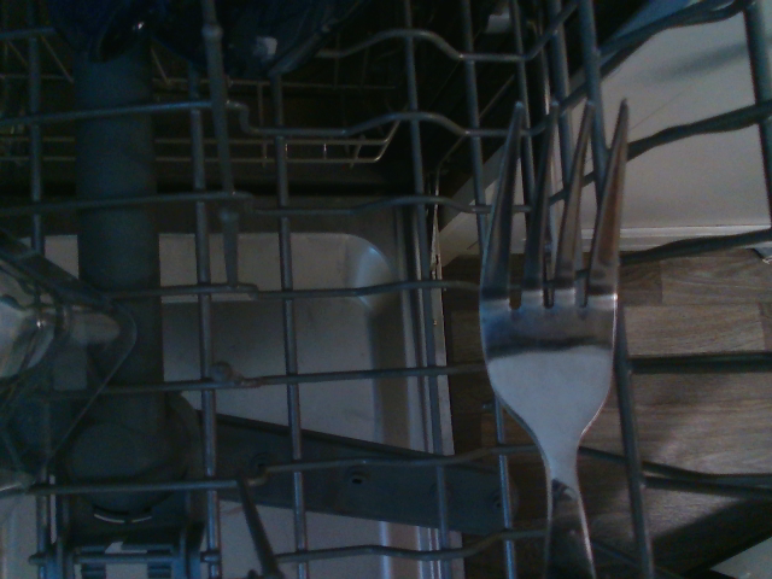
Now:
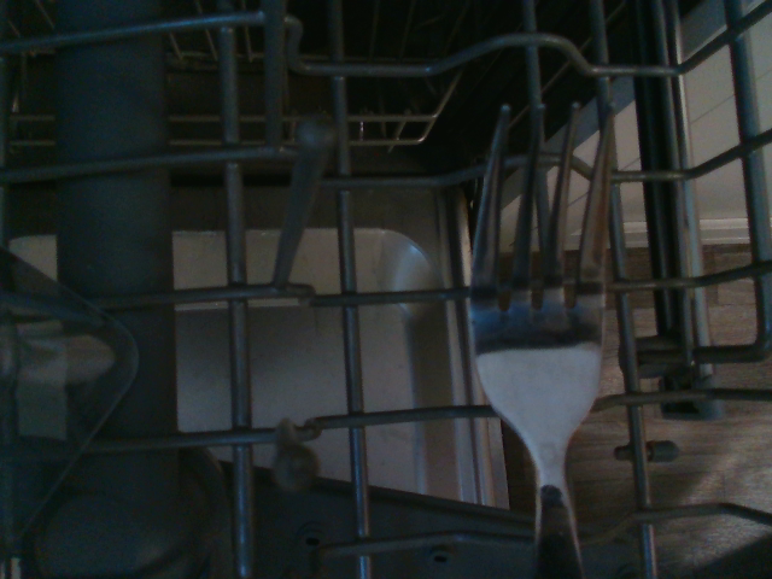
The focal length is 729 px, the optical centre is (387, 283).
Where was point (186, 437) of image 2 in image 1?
[169, 384]
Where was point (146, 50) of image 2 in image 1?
[139, 119]
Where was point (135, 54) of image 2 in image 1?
[131, 123]
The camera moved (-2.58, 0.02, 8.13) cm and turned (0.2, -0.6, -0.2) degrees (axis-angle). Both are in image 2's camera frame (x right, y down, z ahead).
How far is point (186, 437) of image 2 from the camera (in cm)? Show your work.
Match in image 1: (169, 384)
Lens distortion: small
Without the rotation = (169, 384) rotated by (-0.2, 0.6, 0.2) degrees = (177, 386)
Shift in y = 386 − 437 = -51 px
Pixels from centre = 386 − 283 = 103 px
Depth = (focal length × move down − pixels from centre × move ahead) / shift = (729 × 0.02 − 103 × 8.13) / (-51) = (14.58 − 837.39) / (-51) = -822.81 / (-51) = 16.1 cm
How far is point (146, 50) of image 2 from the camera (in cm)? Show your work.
Match in image 1: (139, 119)
Lens distortion: small
Without the rotation = (139, 119) rotated by (-0.2, 0.6, 0.2) degrees = (148, 121)
Shift in y = 121 − 50 = 71 px
Pixels from centre = 121 − 283 = -162 px
Depth = (focal length × move down − pixels from centre × move ahead) / shift = (729 × 0.02 − (-162) × 8.13) / 71 = (14.58 − (-1317.06)) / 71 = 1331.64 / 71 = 18.8 cm
